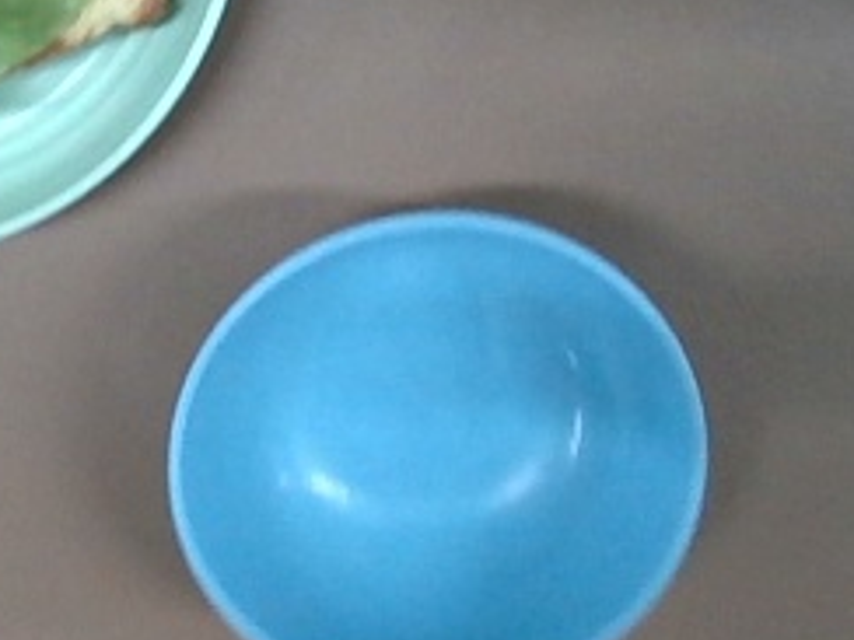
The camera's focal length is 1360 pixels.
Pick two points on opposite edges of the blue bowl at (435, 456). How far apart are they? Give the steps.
Real span ≈ 13.5 cm
Edges: (173, 459), (705, 459)
Span in pixels = 705 − 173 = 532 px
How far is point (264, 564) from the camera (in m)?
0.37
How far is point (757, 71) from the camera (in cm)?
35.6
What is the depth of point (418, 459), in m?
0.39
